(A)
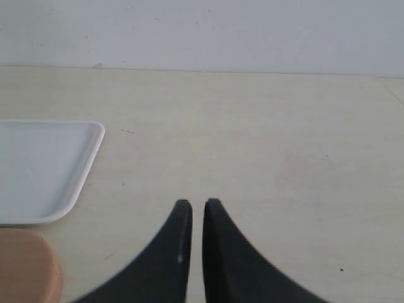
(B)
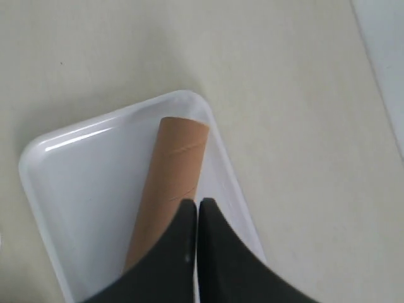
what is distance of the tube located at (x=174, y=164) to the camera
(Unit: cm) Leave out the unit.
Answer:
28.2
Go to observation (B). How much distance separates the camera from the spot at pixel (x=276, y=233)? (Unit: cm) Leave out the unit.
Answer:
35.4
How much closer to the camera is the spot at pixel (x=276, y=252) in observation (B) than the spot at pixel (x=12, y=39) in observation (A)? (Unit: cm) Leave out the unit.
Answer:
29.7
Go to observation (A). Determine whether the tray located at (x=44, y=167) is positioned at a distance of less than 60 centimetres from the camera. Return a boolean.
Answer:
true
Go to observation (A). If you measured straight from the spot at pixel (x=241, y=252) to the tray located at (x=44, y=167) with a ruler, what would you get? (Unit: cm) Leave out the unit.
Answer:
38.5
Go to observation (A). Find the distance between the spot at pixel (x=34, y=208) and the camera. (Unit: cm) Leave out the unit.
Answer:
34.4
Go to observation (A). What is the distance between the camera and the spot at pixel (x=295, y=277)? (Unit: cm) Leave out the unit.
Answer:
28.3
